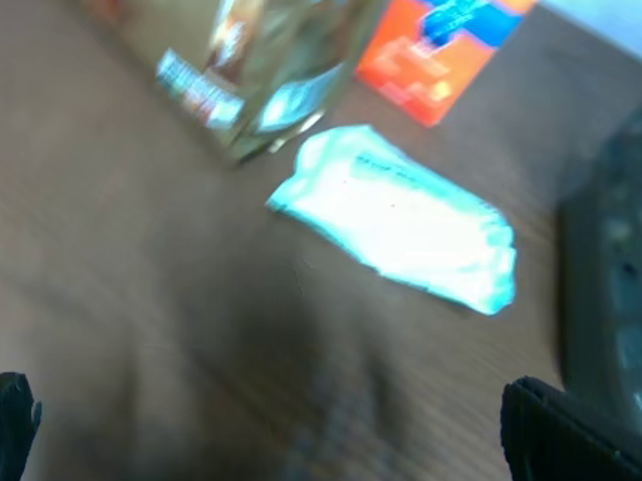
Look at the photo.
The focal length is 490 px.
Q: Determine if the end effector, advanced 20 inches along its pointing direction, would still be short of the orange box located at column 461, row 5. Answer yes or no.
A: no
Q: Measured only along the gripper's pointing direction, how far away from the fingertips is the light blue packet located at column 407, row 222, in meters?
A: That'd be 0.144 meters.
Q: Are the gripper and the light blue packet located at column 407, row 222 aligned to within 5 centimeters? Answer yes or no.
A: no
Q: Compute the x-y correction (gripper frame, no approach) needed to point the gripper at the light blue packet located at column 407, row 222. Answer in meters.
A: Shift 0.069 meters right and 0.028 meters down.
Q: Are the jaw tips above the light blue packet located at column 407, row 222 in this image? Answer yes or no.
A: No.
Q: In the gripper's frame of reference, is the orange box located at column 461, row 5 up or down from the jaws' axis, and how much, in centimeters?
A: The gripper should go 6.8 centimeters up.
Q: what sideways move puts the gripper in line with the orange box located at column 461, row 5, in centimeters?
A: It's 11.1 centimeters right.
